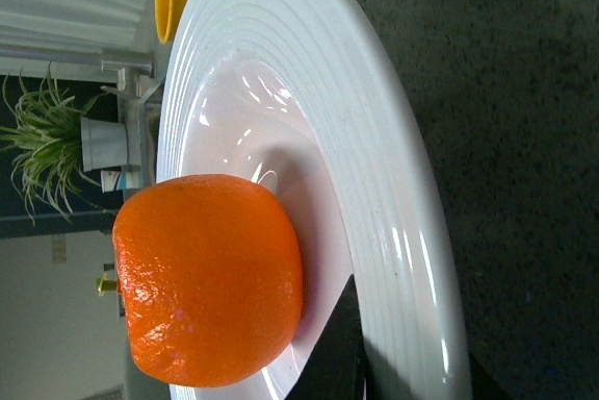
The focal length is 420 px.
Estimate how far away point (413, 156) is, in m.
0.061
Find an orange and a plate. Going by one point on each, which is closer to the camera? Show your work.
Orange: pixel (206, 244), depth ≈ 13.0 cm
Plate: pixel (239, 96), depth ≈ 16.2 cm
Compare the depths: 13.0 < 16.2
Answer: orange
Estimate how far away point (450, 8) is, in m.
0.169
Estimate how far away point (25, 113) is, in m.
1.247
